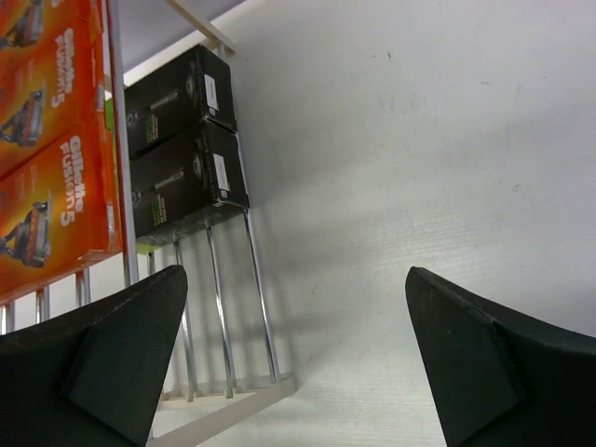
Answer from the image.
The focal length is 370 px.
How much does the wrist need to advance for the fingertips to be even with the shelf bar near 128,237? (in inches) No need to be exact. 3 in
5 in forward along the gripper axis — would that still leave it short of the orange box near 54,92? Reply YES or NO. YES
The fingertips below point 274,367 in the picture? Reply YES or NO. NO
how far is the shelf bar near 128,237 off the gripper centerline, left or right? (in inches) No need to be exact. 5 in to the left
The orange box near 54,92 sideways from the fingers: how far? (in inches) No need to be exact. 7 in to the left
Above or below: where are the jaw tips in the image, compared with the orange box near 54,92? below
